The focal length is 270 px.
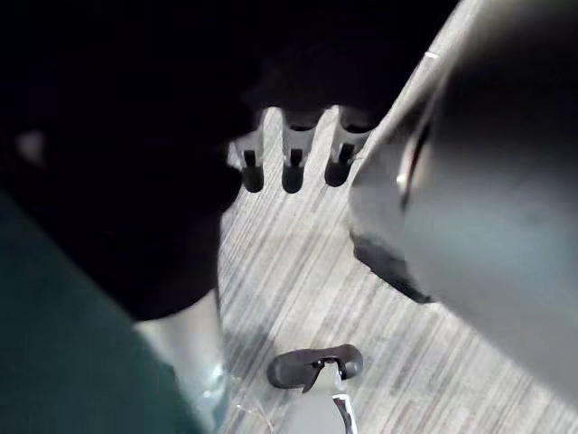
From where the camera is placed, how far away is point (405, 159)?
0.097m

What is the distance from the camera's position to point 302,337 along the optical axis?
523 mm

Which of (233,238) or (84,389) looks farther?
(233,238)

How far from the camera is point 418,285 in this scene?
0.111 m

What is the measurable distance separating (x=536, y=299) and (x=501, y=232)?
0.72 inches

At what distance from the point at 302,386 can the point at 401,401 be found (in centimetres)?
17.6

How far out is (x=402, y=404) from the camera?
1.578 ft

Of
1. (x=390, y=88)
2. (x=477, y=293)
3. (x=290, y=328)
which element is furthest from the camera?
(x=290, y=328)

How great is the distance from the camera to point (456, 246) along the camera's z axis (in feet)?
0.266

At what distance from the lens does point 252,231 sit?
56.8 centimetres

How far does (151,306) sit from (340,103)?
7.0 centimetres

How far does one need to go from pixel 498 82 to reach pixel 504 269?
0.046 meters

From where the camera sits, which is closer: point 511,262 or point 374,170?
point 511,262

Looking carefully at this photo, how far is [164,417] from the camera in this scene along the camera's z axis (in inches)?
3.59

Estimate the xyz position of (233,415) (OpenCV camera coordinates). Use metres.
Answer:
(-0.093, 0.361, 0.527)

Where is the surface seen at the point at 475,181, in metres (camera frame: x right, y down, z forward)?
(0.050, -0.012, 0.070)

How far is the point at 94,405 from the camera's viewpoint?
7.0cm

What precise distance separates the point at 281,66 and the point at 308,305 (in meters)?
0.515

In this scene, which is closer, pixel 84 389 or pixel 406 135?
pixel 84 389

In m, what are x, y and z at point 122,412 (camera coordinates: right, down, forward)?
(-0.045, 0.052, 0.077)

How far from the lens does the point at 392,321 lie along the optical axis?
1.640ft

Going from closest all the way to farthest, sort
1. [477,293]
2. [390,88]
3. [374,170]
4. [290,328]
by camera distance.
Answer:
[390,88] → [477,293] → [374,170] → [290,328]
